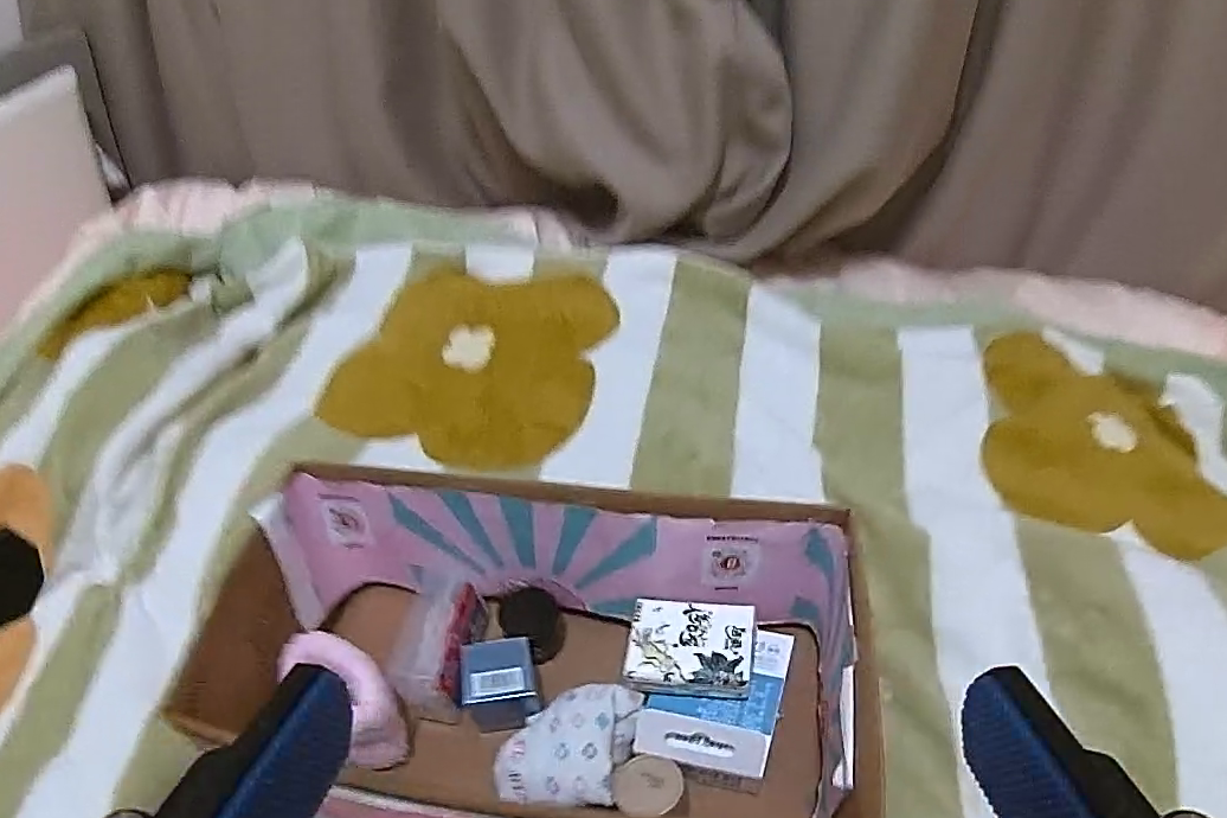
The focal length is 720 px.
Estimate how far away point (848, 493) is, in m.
0.481
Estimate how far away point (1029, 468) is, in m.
0.478
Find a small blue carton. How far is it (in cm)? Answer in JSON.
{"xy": [500, 672], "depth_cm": 34.3}
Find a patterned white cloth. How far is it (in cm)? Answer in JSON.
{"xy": [563, 743], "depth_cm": 31.2}
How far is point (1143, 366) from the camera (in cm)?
57.4
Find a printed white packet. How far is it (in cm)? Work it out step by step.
Pixel: (691, 645)
Opposite edges: (627, 643), (755, 652)
Apparent size = sqrt((755 - 627)^2 + (652 - 643)^2) = 128 px
True size ≈ 6.1 cm
Distance from the camera = focal length * true size / apparent size = 720 * 6.1 / 128 = 34.3 cm
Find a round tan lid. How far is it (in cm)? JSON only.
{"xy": [648, 785], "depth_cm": 30.4}
